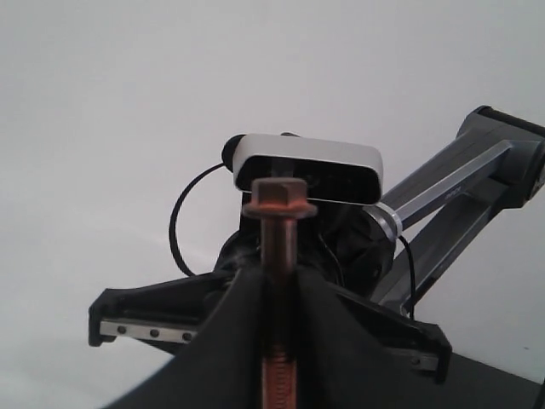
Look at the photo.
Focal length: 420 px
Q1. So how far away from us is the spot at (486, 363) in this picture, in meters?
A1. The camera is 0.754 m from the spot at (486, 363).

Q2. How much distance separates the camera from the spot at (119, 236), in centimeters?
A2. That's 72.3 cm.

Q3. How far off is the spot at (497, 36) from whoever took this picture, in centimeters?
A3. It's roughly 63.9 cm from the lens.

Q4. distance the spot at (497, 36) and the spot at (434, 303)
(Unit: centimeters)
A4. Straight line: 44.0 cm.

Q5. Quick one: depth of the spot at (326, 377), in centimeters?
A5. Roughly 6.7 cm.

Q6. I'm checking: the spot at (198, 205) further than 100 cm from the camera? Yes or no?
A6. No.

